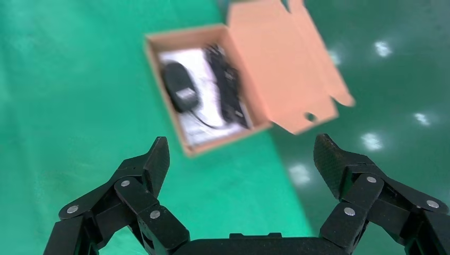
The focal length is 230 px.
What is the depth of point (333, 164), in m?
0.125
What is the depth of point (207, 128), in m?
0.485
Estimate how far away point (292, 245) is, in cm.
6.7
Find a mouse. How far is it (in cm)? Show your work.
Pixel: (180, 87)
Edges: (169, 62), (190, 110)
Apparent size = sqrt((190 - 169)**2 + (110 - 62)**2) = 52 px
True size ~ 10.7 cm
Distance from the camera = focal length * true size / apparent size = 230 * 10.7 / 52 = 47.3 cm
